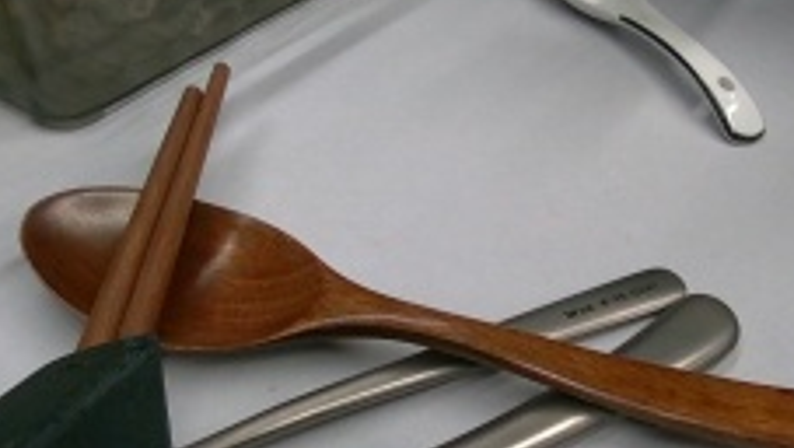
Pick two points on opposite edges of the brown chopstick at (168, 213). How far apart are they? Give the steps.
True size ≈ 1.2 cm
Edges: (137, 200), (188, 222)
Apparent size = sqrt((188 - 137)^2 + (222 - 200)^2) = 56 px
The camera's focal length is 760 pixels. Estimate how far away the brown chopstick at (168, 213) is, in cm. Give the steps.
Depth = focal length * true size / apparent size = 760 * 1.2 / 56 = 16.3 cm
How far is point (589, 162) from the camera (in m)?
0.233
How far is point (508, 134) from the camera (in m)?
0.237
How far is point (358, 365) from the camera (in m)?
0.169
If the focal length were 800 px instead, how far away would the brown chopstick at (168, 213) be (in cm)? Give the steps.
Depth = focal length * true size / apparent size = 800 * 1.2 / 56 = 17.1 cm
